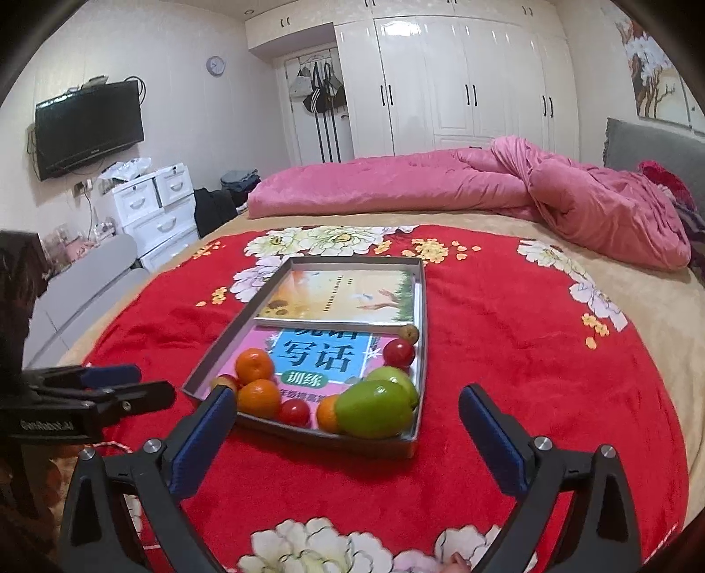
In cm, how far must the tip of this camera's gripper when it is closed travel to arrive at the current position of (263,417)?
12.3

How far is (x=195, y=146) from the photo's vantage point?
5.467ft

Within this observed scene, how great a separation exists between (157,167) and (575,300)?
2.256 meters

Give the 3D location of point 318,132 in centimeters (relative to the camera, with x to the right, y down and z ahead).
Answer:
(-39.9, -223.1, 288.4)

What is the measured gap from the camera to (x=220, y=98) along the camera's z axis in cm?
175.2

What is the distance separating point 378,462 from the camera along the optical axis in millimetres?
190

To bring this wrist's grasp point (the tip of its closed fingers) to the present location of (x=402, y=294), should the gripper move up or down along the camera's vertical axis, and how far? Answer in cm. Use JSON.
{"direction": "up", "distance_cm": 5.6}

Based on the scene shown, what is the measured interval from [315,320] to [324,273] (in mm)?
129

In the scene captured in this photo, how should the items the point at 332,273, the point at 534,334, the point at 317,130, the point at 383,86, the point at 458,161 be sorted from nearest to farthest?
1. the point at 534,334
2. the point at 332,273
3. the point at 458,161
4. the point at 383,86
5. the point at 317,130

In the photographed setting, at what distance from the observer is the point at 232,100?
190.2cm

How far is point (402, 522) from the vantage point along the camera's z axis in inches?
5.69

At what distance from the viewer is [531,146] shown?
59.0cm

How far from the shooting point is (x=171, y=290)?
45.7cm

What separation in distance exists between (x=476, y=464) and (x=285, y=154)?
12.108ft

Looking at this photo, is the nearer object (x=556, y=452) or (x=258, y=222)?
(x=556, y=452)

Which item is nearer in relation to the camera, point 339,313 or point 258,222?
point 339,313

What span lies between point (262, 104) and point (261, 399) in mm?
3383

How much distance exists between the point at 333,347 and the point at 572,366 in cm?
27.5

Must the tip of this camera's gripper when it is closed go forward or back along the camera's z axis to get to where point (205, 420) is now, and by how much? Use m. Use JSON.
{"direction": "back", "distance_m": 0.049}

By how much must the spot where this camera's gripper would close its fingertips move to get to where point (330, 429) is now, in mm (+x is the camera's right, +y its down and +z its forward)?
(-16, 57, 65)

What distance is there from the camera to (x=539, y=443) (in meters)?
0.062

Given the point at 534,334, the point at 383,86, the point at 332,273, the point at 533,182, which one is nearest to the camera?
the point at 534,334

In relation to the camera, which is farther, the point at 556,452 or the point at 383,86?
the point at 383,86

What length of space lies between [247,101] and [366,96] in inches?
50.26

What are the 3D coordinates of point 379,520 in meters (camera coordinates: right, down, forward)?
(0.021, 0.151, 0.149)

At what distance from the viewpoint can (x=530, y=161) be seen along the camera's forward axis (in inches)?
22.55

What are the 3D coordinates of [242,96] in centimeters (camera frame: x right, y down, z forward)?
(-112.6, -222.9, 201.5)
